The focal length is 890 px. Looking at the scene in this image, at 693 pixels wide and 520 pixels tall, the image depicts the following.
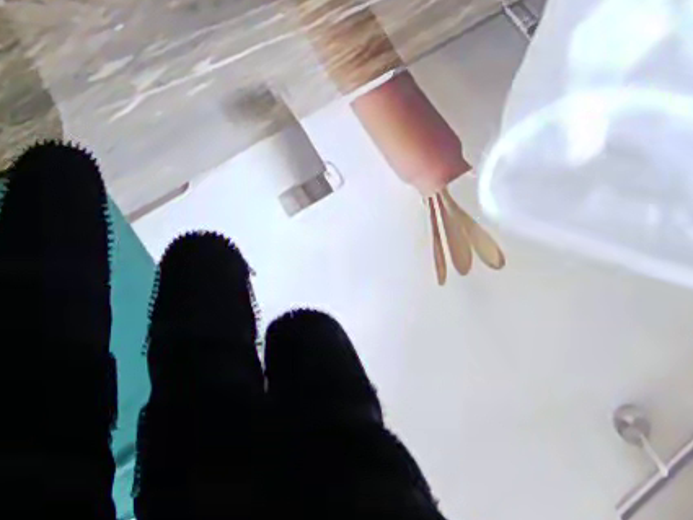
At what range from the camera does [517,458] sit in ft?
2.373

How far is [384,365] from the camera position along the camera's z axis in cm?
70.7

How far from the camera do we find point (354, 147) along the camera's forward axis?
29.28 inches

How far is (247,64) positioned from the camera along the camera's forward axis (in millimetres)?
333

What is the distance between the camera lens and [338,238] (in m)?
0.719

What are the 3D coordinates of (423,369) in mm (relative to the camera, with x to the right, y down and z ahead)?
(55, 81, 718)

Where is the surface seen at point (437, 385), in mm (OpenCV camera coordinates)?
(66, 93, 718)

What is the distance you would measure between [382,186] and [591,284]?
193 mm

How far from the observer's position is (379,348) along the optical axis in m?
0.710

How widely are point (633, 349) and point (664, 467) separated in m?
0.091

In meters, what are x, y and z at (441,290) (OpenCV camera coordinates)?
(0.072, 0.022, 0.740)

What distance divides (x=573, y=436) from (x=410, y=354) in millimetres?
141

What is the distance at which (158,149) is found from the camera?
1.290 feet

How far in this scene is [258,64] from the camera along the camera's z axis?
34.6 centimetres

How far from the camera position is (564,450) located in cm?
73.8
